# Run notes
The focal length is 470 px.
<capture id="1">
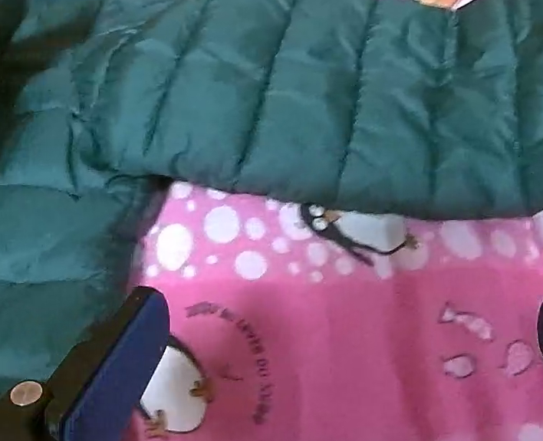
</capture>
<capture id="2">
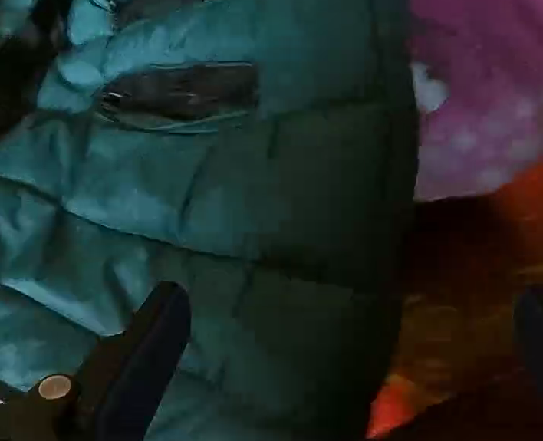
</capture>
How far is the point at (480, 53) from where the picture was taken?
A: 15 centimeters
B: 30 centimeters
A: 15 centimeters
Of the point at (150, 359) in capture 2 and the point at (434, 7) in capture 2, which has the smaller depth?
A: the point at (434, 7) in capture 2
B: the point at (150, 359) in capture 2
B: the point at (150, 359) in capture 2
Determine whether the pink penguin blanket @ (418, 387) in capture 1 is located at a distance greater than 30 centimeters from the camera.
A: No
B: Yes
A: No
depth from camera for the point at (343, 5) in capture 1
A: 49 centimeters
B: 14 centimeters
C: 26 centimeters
C: 26 centimeters
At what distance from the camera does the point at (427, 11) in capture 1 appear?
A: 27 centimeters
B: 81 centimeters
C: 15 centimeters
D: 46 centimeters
A: 27 centimeters
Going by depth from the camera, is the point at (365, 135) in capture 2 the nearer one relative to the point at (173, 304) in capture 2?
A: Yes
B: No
B: No
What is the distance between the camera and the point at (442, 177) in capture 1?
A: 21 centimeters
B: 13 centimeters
A: 21 centimeters
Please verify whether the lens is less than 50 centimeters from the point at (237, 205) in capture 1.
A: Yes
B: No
A: Yes
